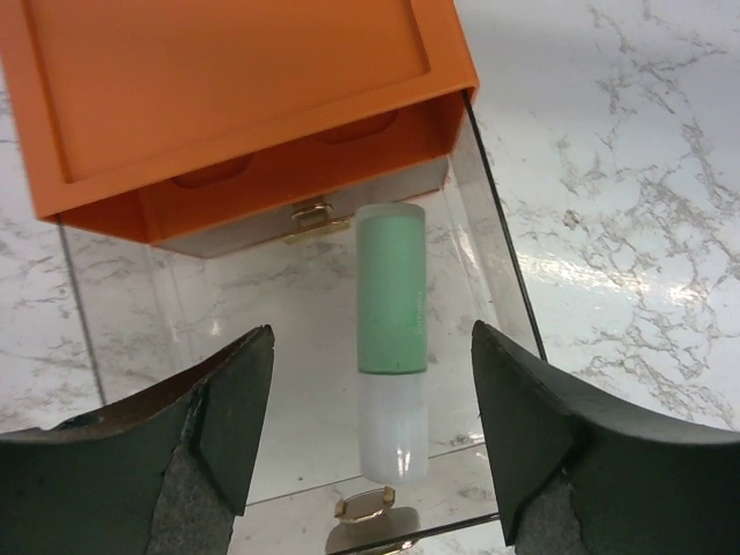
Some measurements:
1. Taking the orange box @ (176,118) as the fixed target, in which direction, right or left, must the mint-green tube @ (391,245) travel within the frame?
A) right
B) left
B
2. To place the orange box @ (176,118) at the mint-green tube, would a person move it down or up in the picture?
A) up
B) down
B
